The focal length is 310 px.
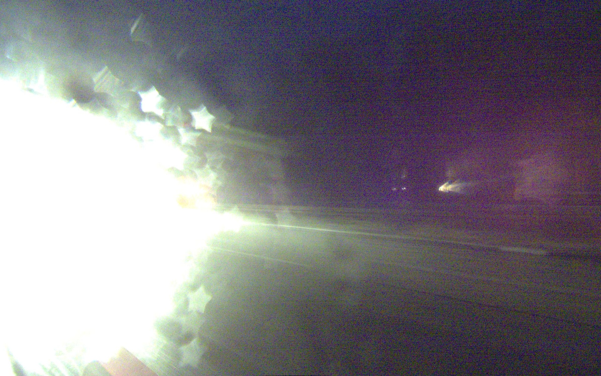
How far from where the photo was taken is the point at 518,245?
7.54m

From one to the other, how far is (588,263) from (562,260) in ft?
1.36

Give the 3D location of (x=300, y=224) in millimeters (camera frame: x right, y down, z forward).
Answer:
(181, 1438, 12294)

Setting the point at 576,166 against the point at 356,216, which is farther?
the point at 576,166

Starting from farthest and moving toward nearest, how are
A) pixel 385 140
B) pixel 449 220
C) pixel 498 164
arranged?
pixel 385 140 → pixel 498 164 → pixel 449 220

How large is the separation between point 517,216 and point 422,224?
2.55 metres

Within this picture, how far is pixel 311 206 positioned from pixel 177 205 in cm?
1125

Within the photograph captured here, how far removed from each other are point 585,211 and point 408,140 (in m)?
26.7

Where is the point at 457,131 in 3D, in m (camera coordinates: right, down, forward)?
(18.63, -6.22, 35.96)

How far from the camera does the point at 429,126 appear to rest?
99.6 feet

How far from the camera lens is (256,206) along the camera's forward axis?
1449 centimetres

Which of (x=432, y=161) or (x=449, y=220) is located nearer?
(x=449, y=220)

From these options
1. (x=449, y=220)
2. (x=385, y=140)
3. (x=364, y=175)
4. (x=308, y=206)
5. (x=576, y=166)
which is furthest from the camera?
(x=364, y=175)

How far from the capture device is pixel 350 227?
10.9 m

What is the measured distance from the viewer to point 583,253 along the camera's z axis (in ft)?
22.1

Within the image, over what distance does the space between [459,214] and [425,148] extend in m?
28.4

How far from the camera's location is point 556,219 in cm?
751

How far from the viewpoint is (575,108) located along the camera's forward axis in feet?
97.6

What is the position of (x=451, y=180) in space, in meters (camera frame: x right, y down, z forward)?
(15.14, -0.63, 30.36)

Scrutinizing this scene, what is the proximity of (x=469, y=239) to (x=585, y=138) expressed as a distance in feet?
84.5

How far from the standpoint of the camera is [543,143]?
1114 inches

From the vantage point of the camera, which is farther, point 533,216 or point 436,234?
point 436,234

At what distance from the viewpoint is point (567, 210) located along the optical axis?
27.8ft
